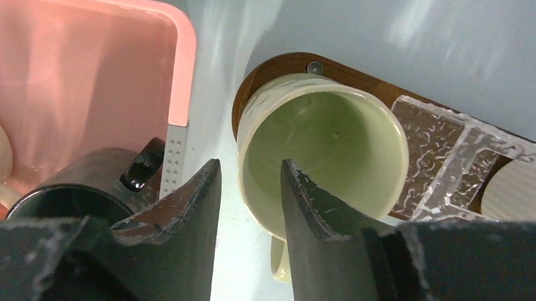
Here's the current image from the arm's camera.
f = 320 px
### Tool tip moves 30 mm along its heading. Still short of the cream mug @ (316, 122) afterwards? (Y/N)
Y

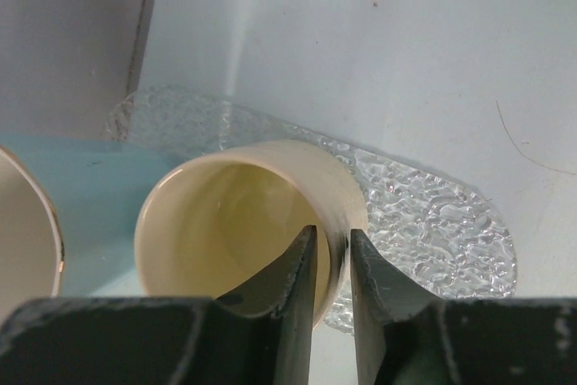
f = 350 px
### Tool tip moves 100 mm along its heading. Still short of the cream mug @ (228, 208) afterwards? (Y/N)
N

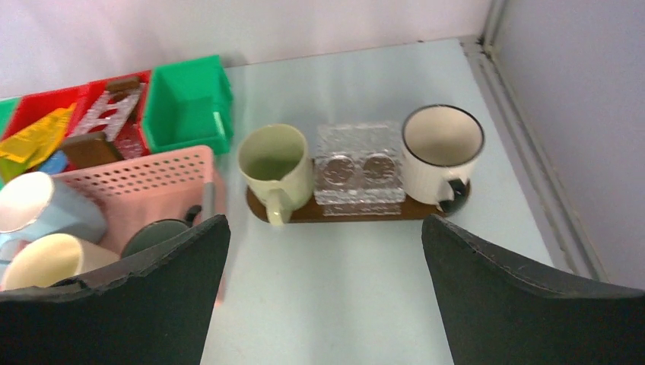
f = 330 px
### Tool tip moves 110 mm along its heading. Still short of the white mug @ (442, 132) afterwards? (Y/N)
Y

